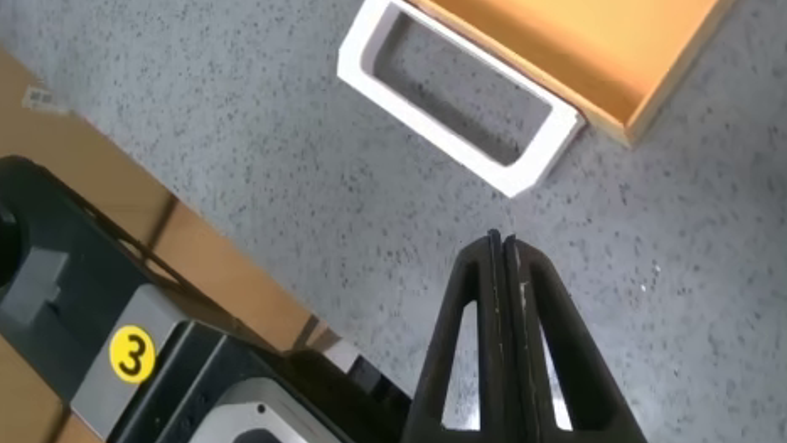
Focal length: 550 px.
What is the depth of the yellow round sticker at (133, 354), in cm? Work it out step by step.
Physical size ≈ 4.9 cm
Edge pixels: (133, 325), (133, 383)
Apparent size = 383 − 325 = 58 px
Distance = focal length × physical size / apparent size = 550 × 4.9 / 58 = 46.5 cm
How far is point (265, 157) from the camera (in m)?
0.392
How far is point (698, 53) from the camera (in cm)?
29.6
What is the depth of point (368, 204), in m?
0.367
